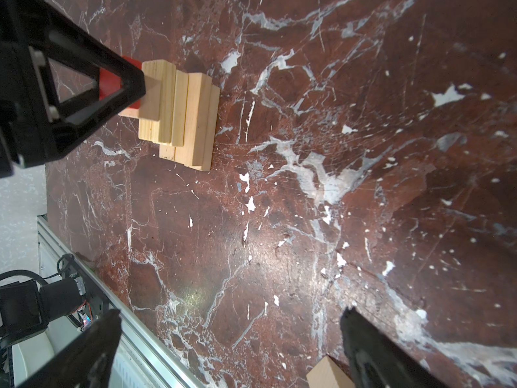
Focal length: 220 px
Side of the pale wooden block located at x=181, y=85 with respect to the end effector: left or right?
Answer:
Left.
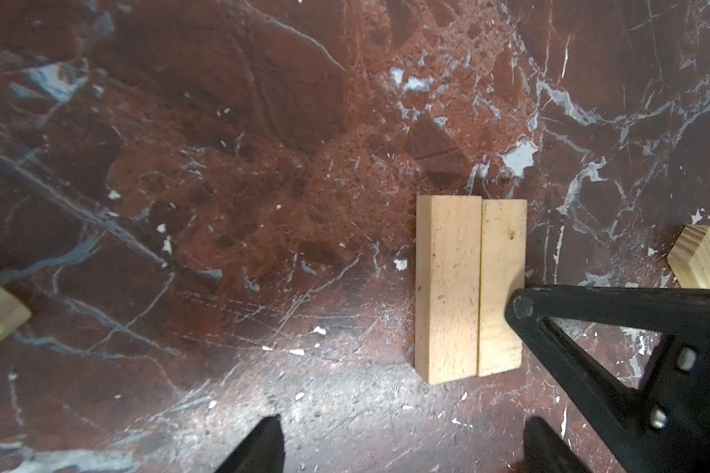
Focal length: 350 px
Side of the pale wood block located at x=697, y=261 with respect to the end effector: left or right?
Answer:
Right.
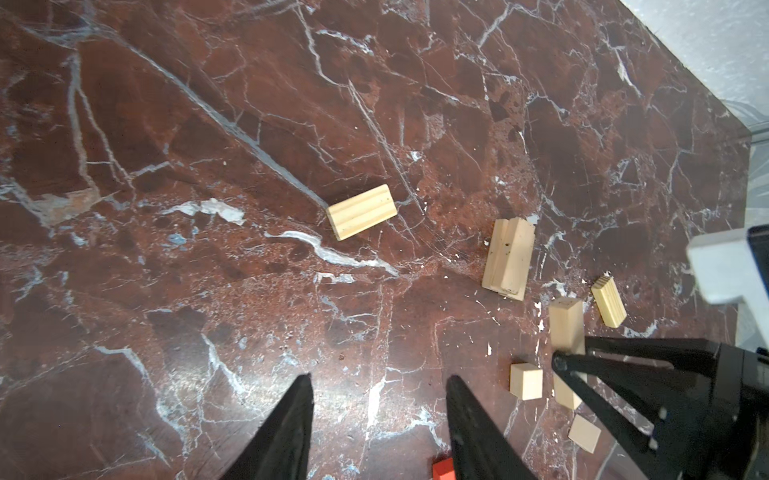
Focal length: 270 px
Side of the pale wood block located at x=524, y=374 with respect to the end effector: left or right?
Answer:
Right.
